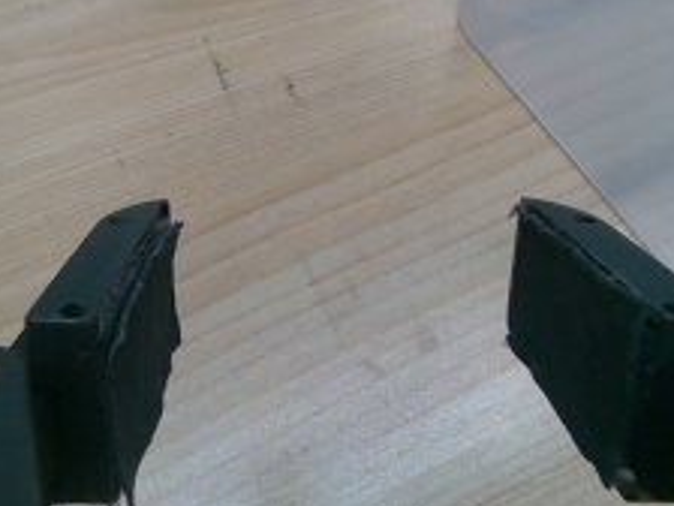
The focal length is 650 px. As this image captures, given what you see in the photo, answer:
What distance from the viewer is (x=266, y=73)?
22.6 cm

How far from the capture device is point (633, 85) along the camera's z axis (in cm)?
16.8

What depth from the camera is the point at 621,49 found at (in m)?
0.165

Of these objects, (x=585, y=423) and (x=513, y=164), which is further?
(x=513, y=164)

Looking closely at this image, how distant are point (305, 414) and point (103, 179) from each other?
101 millimetres

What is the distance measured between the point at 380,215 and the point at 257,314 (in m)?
0.047

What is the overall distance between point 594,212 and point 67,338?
16.6cm

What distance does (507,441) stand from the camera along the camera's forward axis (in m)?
0.164

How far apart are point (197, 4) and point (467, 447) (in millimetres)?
186

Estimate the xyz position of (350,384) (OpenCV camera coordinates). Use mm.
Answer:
(3, 33, 172)

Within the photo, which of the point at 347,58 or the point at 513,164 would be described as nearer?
the point at 513,164

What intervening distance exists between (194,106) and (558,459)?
0.152 m

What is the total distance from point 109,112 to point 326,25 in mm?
85

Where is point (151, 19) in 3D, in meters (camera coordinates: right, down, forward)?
(-0.072, -0.091, 0.242)

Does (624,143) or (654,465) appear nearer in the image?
(654,465)

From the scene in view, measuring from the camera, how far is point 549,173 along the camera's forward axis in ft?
0.664

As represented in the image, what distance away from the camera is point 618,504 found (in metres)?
0.157

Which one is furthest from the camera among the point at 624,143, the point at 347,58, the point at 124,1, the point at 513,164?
the point at 124,1

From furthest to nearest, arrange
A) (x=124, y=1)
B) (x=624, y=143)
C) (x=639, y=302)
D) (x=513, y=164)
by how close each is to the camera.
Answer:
(x=124, y=1), (x=513, y=164), (x=624, y=143), (x=639, y=302)

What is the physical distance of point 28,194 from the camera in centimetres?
20.4

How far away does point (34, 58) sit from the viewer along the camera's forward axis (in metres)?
0.234

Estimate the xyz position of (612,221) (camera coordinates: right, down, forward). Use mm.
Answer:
(79, -10, 195)

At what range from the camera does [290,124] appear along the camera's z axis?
21.4 centimetres
